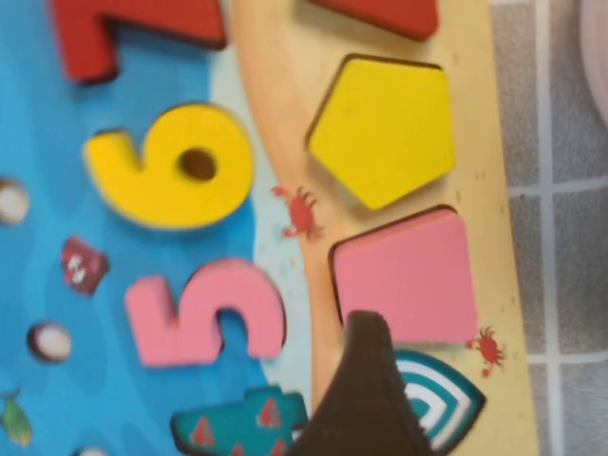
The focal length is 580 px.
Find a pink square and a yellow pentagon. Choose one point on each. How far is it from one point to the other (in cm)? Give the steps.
Pink square: at (404, 271), depth ≈ 14.2 cm
Yellow pentagon: at (381, 133), depth ≈ 13.5 cm
Gap across the image ≈ 3.3 cm
Depth gap = 14.2 − 13.5 = 0.7 cm
Straight-line distance = √(gap across the image² + depth gap²) = √(3.3² + 0.7²) = 3.4 cm
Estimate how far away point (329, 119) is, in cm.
13.5
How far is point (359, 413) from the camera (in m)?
0.07
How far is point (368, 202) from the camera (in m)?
0.14
